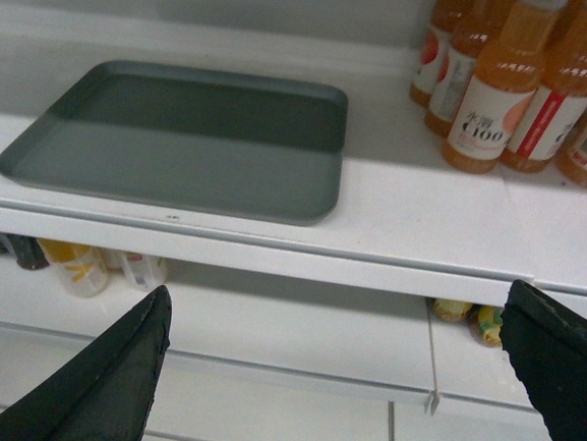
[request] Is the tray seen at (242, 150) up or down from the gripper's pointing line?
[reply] Down
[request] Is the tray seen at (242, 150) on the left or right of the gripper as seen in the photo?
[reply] Left
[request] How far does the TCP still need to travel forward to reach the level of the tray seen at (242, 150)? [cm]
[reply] 35.0 cm
